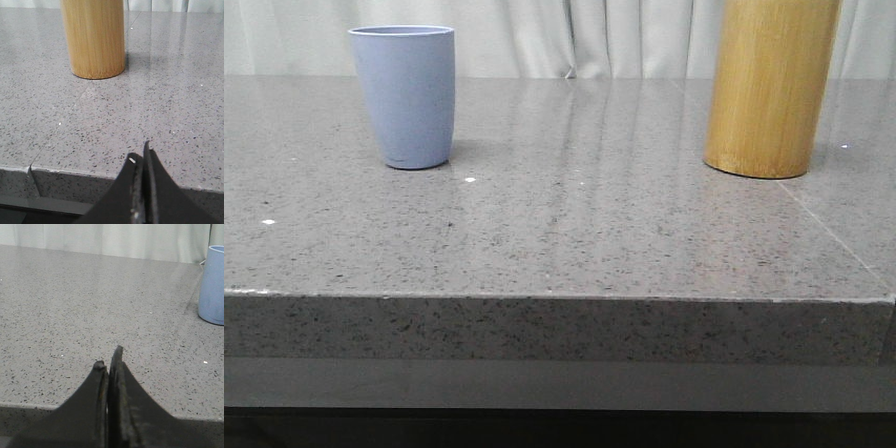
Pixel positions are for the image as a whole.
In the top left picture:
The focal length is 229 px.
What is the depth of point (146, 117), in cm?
24.2
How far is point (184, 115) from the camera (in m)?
0.246
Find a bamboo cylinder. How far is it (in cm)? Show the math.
Position in the image: (93, 38)
Edges: (66, 40), (125, 37)
Span in pixels = √((125 - 66)² + (40 - 37)²) = 59 px
True span ≈ 7.8 cm
Depth = focal length × true span / span in pixels = 229 × 7.8 / 59 = 30.3 cm
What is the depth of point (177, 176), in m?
0.178
